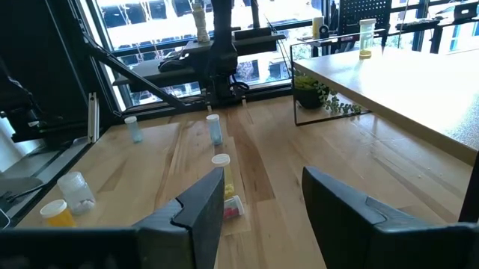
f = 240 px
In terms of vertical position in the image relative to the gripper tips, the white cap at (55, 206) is further down.
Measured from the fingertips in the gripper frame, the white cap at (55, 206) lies 250 millimetres left, 136 millimetres down and 156 millimetres forward.
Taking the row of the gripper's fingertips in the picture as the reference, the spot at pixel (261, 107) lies above it.
